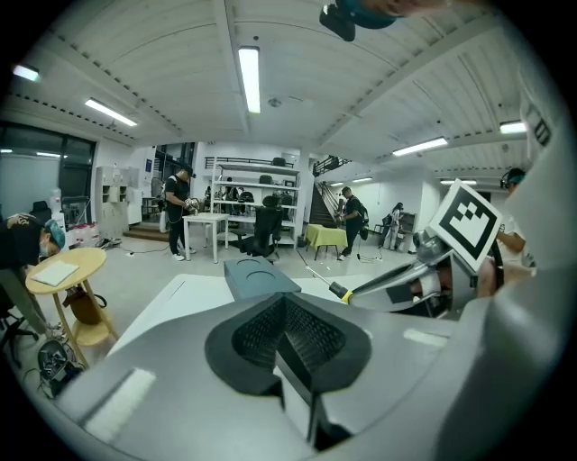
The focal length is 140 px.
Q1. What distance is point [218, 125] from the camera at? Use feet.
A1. ~8.8 ft

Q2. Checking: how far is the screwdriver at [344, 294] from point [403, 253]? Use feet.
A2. ~16.4 ft

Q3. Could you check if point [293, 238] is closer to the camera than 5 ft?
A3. no

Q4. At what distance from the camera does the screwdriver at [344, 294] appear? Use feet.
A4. ~0.5 ft

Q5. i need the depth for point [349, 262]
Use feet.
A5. ~8.9 ft

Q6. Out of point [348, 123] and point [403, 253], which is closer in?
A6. point [348, 123]

